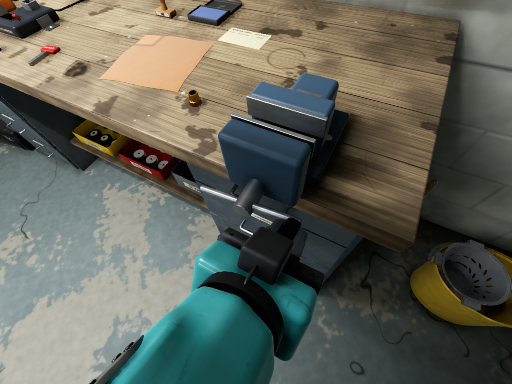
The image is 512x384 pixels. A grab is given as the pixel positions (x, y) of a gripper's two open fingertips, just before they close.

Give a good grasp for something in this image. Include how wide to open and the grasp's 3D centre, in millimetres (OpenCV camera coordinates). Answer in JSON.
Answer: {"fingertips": [[184, 104], [206, 98]], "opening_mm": 46, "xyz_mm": [-129, -192, 510]}

